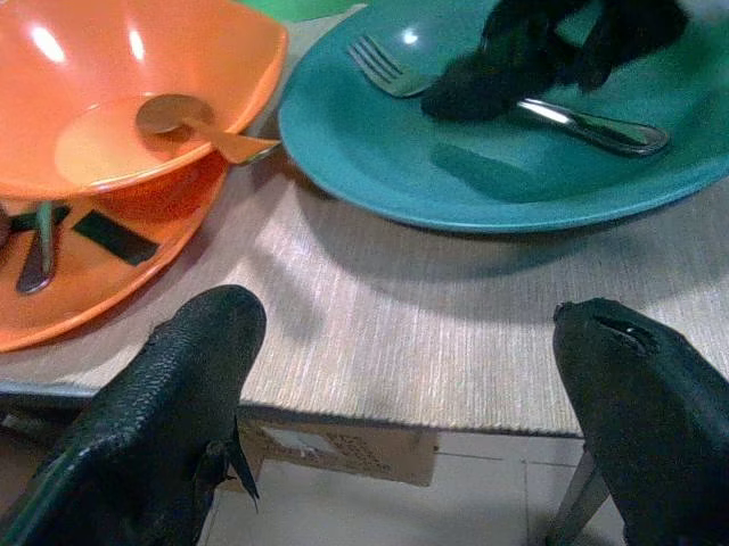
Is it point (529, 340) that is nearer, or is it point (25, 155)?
point (529, 340)

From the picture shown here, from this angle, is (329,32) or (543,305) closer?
(543,305)

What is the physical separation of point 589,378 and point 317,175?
0.424 feet

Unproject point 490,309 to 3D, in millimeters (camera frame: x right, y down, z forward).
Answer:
(46, 14, 175)

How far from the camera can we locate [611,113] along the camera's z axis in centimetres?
21.3

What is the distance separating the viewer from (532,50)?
7.54 inches

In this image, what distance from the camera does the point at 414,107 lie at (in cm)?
25.1

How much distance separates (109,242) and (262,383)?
11.3cm

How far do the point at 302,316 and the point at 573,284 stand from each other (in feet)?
0.349

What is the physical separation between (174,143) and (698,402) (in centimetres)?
26.2

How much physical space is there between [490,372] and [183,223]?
0.149 meters

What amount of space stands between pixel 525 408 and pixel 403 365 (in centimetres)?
4.4

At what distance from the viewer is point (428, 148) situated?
0.229 m

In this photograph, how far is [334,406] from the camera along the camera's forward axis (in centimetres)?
16.7

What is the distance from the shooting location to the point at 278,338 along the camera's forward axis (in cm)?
18.8

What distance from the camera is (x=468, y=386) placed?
6.33 inches

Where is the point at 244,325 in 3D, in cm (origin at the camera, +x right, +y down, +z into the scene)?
(-2.4, 1.0, 8.9)

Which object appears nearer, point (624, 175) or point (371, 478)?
point (624, 175)

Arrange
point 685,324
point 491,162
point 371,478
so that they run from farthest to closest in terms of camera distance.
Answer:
point 371,478, point 491,162, point 685,324

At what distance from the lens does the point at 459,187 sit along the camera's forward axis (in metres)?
0.210

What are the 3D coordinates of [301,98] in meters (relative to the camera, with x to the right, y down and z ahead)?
(-0.034, -0.089, 0.238)

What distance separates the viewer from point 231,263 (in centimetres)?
21.8

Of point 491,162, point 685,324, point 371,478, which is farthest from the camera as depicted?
point 371,478
